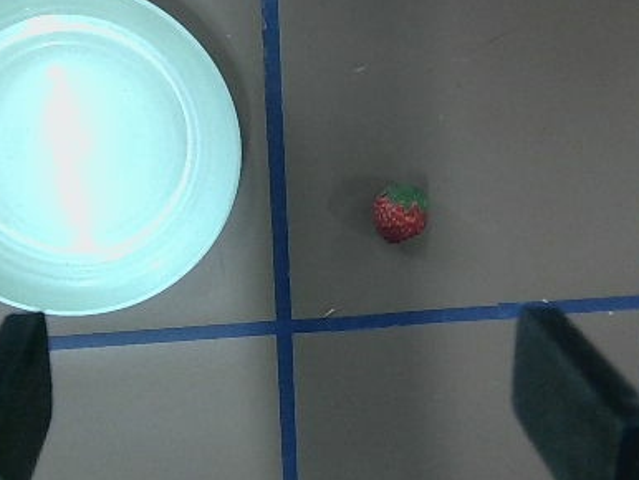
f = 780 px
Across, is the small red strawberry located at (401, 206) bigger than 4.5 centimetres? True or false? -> False.
